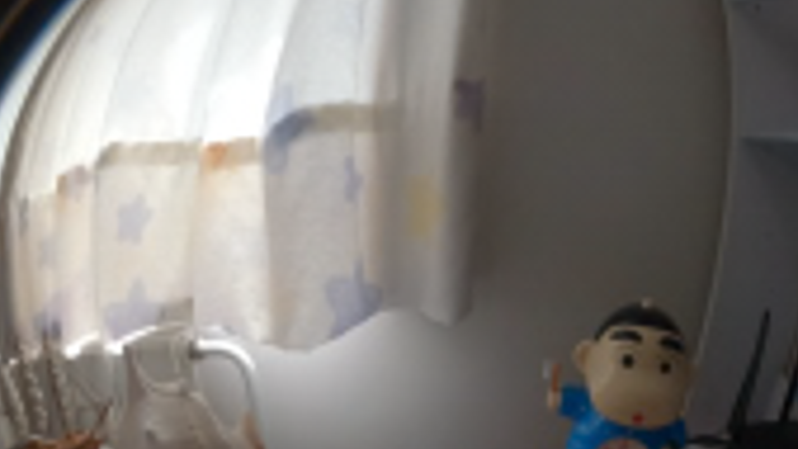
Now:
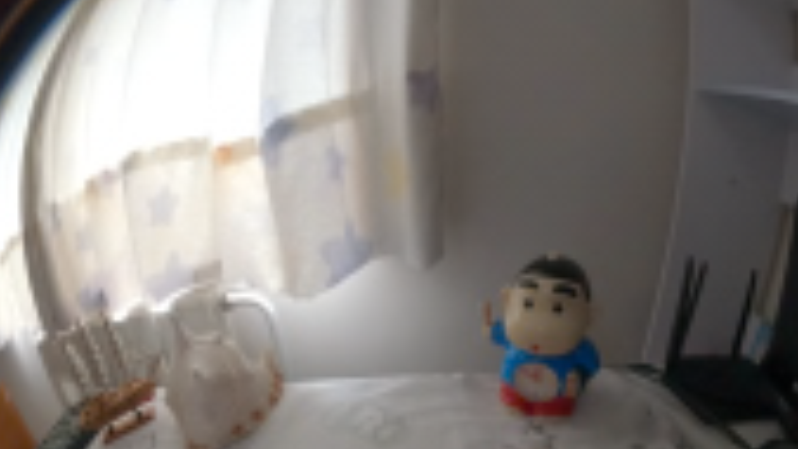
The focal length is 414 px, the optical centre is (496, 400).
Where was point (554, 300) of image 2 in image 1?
[661, 356]
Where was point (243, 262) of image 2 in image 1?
[221, 297]
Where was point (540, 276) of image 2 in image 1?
[640, 326]
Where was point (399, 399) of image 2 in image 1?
out of view
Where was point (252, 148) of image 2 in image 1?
[251, 152]
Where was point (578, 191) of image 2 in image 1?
[619, 244]
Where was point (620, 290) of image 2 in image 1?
hidden
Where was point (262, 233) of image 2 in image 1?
[249, 263]
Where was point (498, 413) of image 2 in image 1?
out of view
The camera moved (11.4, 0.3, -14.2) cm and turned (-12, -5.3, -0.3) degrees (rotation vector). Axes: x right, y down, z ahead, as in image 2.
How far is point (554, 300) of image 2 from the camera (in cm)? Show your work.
Match in image 1: (661, 356)
Lens distortion: too large to triangulate
Depth: about 46.4 cm
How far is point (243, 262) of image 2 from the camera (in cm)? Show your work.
Match in image 1: (221, 297)
Lens distortion: too large to triangulate
Depth: about 62.6 cm
